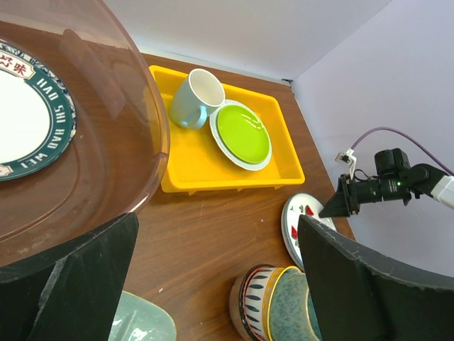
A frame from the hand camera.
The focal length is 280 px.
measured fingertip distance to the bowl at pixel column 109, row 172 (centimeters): 35.5
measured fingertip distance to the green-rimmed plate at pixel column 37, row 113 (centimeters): 38.0
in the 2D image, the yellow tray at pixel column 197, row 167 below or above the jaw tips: above
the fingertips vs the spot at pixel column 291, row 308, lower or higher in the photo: higher
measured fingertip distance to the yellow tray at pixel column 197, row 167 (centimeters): 42.0
